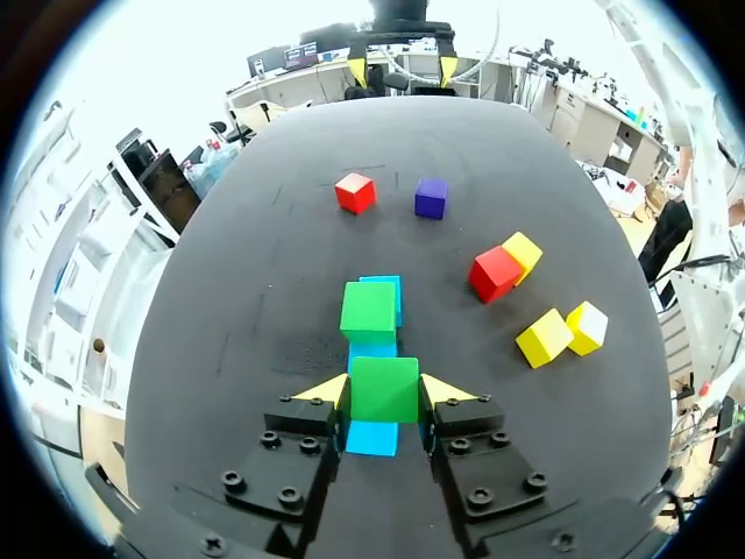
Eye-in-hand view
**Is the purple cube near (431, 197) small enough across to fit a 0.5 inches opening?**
No.

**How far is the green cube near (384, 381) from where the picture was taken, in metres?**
That's 0.112 metres.

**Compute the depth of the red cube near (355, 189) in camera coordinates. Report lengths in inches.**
Maybe 9.5 inches.

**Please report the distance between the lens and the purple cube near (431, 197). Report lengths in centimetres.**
22.6 centimetres, roughly.

